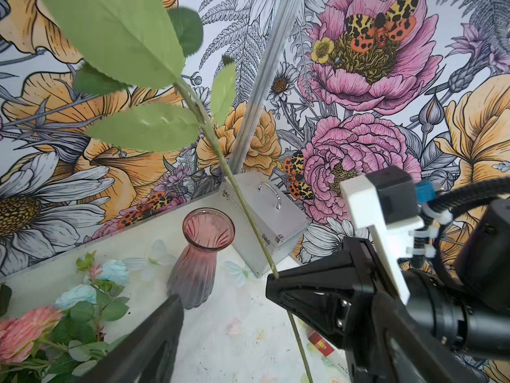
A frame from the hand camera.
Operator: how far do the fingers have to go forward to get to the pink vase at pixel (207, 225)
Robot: 287 mm.
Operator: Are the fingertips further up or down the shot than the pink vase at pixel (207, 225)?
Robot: Down.
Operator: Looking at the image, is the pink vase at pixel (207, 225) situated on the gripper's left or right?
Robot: Left.
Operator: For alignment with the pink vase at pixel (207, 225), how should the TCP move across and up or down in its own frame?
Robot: Left: 146 mm, down: 172 mm.
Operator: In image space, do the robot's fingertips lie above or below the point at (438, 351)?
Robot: Above.
